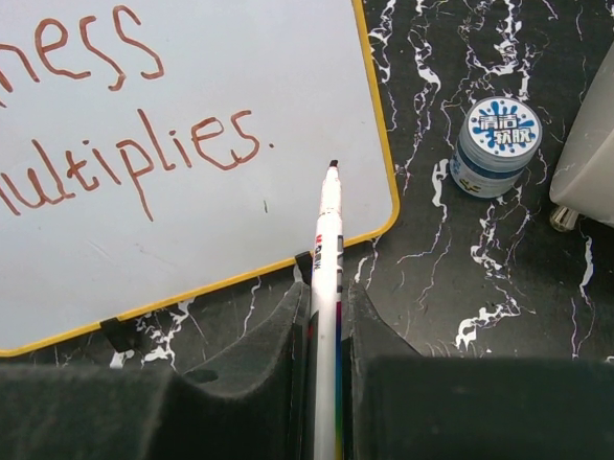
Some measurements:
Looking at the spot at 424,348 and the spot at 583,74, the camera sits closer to the spot at 424,348.
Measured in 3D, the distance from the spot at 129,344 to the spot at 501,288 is 12 inches.
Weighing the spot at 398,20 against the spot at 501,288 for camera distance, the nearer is the spot at 501,288.
